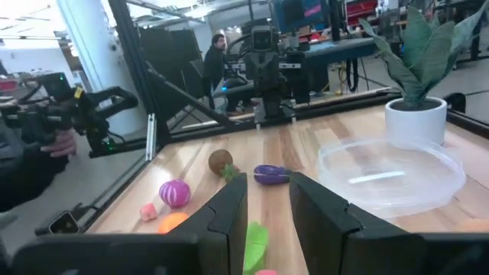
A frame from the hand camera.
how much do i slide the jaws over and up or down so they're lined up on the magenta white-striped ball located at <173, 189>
14 centimetres to the left / 18 centimetres down

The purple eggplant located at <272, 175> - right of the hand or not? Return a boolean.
True

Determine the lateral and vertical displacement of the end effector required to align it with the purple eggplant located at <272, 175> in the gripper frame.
4 centimetres to the right / 16 centimetres down

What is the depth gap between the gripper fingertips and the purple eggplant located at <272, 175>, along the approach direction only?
Roughly 29 centimetres

